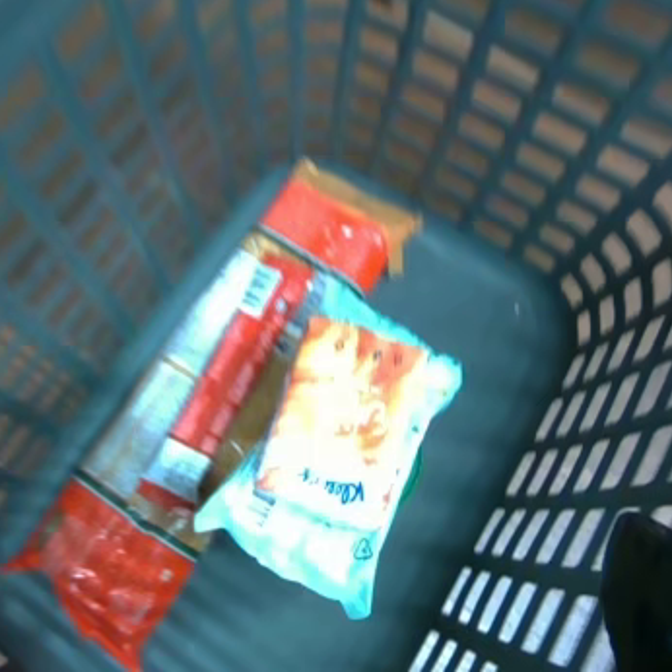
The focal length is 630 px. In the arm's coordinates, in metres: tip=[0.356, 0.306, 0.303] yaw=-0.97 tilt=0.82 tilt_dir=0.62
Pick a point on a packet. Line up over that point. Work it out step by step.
Packet: pixel (331, 422)
Going straight down, the gripper lands at: (261, 560)
Error right in the picture ≈ 0.033 m
Error up in the picture ≈ 0.060 m
Picture right, in the arm's axes = (cos(yaw), sin(yaw)) = (cos(-0.97), sin(-0.97)) = (0.565, -0.825)
Picture up, in the arm's axes = (-sin(yaw), cos(yaw)) = (0.825, 0.565)
Move = error right × picture right + error up × picture up = 0.033 × (0.565, -0.825) + 0.060 × (0.825, 0.565) = (0.068, 0.007) m
New position = tip + move = (0.356, 0.306) + (0.068, 0.007) = (0.424, 0.313) m
Length of the move = √(0.068² + 0.007²) = 0.068 m
Lined up to begin with (within 0.02 m)? 0.068 ≥ 0.02, so no
